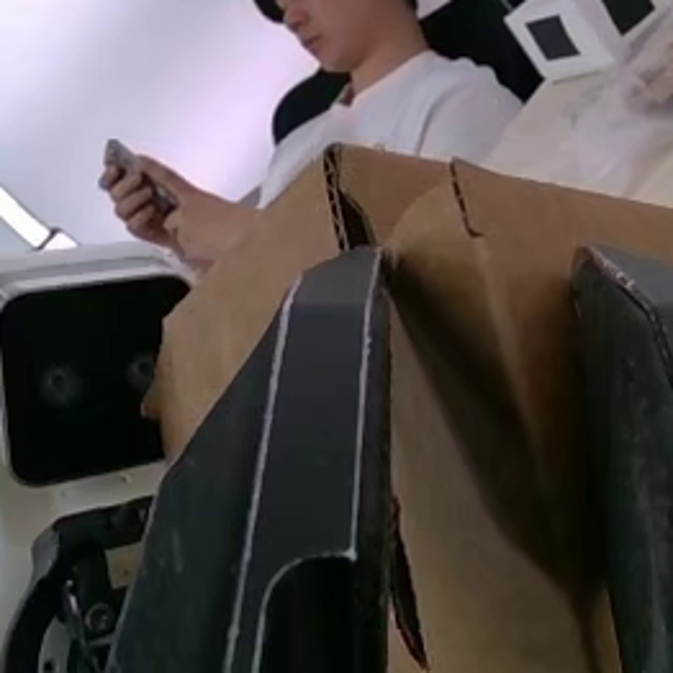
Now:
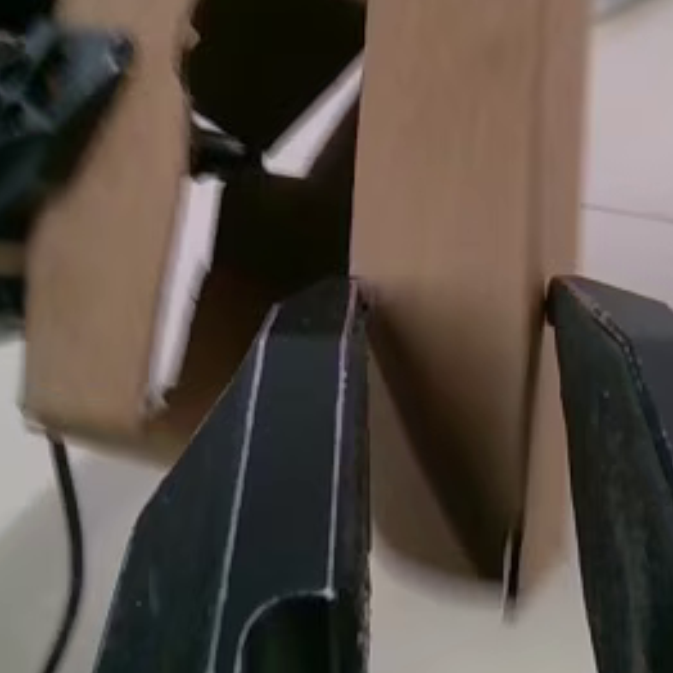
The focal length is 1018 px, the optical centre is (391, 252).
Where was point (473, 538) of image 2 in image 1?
on the gripper
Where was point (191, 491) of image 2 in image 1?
on the gripper
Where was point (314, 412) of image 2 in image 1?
on the gripper
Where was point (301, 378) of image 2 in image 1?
on the gripper
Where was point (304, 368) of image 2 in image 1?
on the gripper
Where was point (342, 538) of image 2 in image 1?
on the gripper
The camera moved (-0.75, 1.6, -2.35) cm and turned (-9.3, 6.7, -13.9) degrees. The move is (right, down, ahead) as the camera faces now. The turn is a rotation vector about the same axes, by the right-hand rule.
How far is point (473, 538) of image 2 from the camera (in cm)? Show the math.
In image 1: it moves with the camera, so can't triangulate
Estimated depth ≈ 9.7 cm
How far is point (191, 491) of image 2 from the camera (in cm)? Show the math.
In image 1: it moves with the camera, so can't triangulate
Estimated depth ≈ 6.6 cm
